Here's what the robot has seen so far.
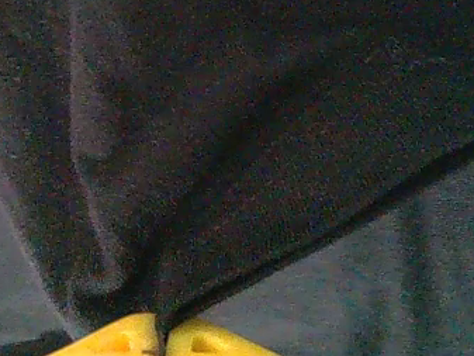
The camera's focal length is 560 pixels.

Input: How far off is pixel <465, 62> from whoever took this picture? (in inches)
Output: Roughly 4.9 inches.
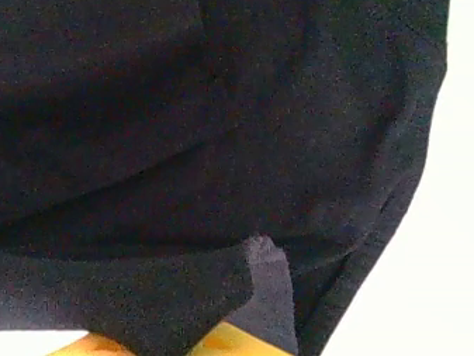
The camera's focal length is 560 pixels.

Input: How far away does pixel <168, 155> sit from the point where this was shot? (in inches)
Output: Pixel <168, 155> sits about 9.7 inches away.
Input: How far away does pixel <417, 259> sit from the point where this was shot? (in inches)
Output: Roughly 10.7 inches.
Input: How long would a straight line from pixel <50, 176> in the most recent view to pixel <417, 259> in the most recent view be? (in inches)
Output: The distance is about 6.8 inches.
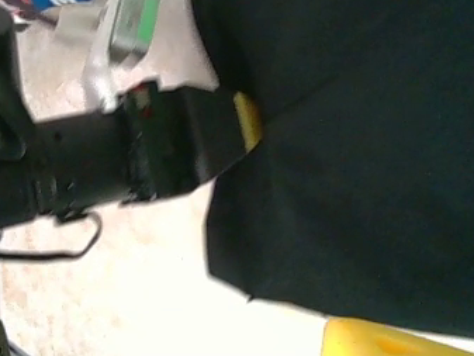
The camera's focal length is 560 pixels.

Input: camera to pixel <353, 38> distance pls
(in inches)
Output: Somewhere near 12.3 inches.
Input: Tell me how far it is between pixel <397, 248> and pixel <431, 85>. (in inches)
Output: approx 3.4 inches
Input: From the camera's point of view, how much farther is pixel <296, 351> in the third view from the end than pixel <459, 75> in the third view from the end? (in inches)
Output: Pixel <296, 351> in the third view from the end is farther by 3.0 inches.
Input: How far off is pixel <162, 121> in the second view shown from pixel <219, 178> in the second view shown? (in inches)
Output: 1.4 inches or so.
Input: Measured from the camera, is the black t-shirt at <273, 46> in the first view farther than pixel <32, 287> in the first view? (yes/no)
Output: no
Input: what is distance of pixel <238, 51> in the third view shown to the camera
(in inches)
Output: Roughly 14.7 inches from the viewpoint.
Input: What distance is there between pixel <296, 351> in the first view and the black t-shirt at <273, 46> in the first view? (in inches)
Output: Straight line: 4.4 inches.
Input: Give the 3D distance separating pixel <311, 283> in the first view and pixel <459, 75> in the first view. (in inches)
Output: approx 3.2 inches
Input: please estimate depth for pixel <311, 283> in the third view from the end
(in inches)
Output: That's 7.0 inches.
